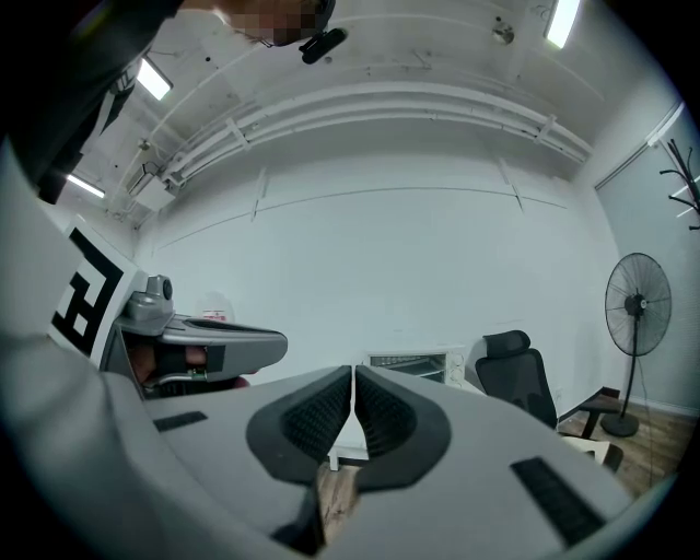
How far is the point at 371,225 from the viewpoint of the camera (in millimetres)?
1199

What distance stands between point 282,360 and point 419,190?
5.619ft

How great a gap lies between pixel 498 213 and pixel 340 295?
1.48 metres

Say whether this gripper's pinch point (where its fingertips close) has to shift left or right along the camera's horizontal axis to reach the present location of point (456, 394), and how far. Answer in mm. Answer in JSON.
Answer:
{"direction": "right", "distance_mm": 55}

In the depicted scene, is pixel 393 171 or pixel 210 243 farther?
pixel 210 243

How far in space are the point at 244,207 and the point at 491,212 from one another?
2334 mm

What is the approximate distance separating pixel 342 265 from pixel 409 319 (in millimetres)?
591

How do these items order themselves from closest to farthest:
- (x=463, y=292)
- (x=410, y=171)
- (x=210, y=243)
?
(x=463, y=292) → (x=410, y=171) → (x=210, y=243)

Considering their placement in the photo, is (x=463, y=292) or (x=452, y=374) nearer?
(x=452, y=374)

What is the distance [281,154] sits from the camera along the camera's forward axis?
1.55 metres

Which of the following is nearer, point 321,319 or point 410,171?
point 321,319

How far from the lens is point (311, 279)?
1189mm

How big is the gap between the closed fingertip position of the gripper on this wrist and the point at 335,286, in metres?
1.05

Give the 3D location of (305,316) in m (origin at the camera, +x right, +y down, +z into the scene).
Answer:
(-0.331, 0.234, 1.141)

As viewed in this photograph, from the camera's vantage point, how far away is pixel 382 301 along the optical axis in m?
1.08

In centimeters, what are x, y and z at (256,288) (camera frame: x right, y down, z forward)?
(-78.8, 3.5, 125.0)

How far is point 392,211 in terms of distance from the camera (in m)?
1.20

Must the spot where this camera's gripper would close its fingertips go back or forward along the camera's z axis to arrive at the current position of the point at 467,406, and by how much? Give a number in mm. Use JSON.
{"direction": "back", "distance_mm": 57}

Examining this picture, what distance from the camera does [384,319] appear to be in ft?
3.46

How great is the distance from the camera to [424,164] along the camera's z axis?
49.34 inches

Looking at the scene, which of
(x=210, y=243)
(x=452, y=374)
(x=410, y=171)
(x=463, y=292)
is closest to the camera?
(x=452, y=374)

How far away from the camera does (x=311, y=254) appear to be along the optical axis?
4.030ft

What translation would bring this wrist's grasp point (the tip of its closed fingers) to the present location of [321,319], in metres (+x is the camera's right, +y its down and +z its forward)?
(-0.209, 0.197, 1.013)

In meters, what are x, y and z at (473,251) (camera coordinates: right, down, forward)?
(0.890, -0.243, 1.046)

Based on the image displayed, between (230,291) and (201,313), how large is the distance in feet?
1.09

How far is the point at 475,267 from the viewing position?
1.02 m

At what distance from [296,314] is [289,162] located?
1611 mm
